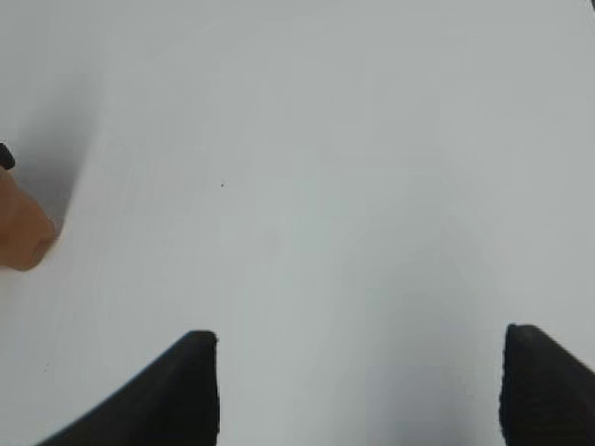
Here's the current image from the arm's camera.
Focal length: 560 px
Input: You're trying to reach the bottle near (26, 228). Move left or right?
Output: left
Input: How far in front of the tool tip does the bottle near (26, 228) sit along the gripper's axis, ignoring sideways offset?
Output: 11.2in
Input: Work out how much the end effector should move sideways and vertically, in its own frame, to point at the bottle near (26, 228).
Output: 9.3in left, 3.1in down
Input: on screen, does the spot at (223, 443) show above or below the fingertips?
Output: below
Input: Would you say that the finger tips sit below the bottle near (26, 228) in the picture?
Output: yes
